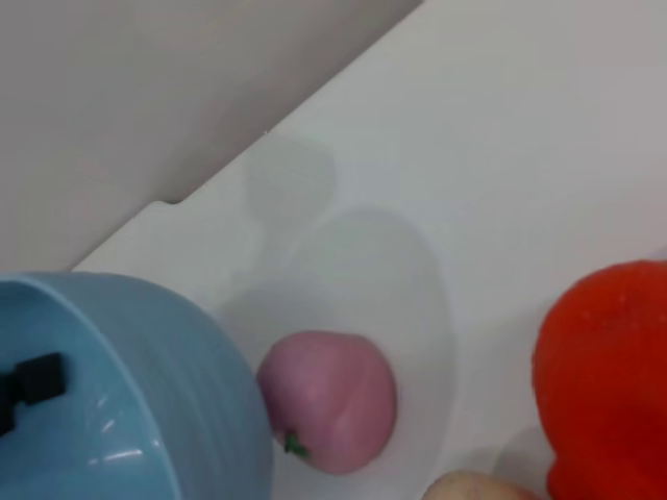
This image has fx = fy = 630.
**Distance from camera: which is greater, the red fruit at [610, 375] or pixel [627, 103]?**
I think pixel [627, 103].

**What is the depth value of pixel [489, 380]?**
Maybe 24.4 cm.

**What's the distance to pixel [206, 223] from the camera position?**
It's about 45.2 cm away.

